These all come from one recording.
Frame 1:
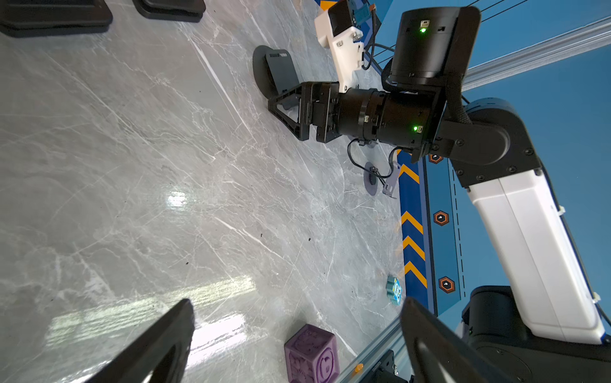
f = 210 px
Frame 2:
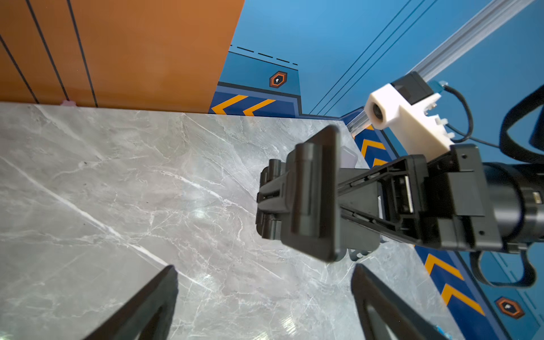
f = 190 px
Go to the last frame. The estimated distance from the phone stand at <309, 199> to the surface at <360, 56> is 492 millimeters.
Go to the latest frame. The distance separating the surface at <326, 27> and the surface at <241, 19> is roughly 169 millimeters.
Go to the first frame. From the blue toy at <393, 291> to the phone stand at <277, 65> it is 575 millimeters.
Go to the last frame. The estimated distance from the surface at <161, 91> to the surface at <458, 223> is 436 millimeters.
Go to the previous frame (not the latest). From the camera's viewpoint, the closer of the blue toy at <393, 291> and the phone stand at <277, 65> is the phone stand.
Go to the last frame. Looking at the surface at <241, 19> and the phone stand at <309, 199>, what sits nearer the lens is the phone stand at <309, 199>.
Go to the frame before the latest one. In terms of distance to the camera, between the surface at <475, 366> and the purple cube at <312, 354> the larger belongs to the purple cube at <312, 354>.
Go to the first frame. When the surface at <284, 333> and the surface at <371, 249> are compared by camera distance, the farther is the surface at <371, 249>.
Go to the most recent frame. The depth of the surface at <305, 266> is 375 millimeters.
